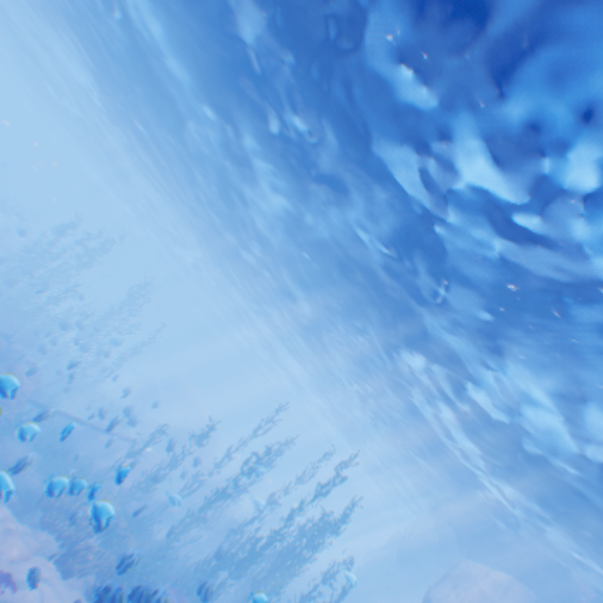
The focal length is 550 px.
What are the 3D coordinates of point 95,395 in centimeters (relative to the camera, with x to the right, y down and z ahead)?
(-1248, 601, 3692)

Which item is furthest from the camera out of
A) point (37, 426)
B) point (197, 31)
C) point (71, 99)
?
point (71, 99)

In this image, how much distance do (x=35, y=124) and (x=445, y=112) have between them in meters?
86.6

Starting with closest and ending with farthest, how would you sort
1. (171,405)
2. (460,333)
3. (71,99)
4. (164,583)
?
(460,333) → (164,583) → (71,99) → (171,405)

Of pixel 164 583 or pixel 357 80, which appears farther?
pixel 164 583

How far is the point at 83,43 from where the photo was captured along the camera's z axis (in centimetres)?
2950

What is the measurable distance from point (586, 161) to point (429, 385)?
47.2ft

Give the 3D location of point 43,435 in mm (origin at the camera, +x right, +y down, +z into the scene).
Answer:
(-10238, 5556, 24377)

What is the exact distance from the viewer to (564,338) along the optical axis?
1145cm

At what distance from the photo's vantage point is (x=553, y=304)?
432 inches

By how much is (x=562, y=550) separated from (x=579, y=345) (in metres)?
15.2

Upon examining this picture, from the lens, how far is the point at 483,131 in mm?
9531

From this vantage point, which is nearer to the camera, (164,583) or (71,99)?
(164,583)

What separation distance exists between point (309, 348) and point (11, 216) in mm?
28410

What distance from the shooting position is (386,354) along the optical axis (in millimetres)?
23185

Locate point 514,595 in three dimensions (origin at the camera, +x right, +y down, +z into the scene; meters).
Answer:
(9.39, 13.00, 22.39)

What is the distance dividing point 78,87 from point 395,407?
2842cm

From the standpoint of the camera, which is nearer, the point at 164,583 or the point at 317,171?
the point at 317,171

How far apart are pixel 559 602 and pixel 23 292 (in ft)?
120

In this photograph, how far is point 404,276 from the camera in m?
16.4

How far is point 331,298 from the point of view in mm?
24349

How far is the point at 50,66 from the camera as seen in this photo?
41.5m

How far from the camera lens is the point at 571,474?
51.9 feet
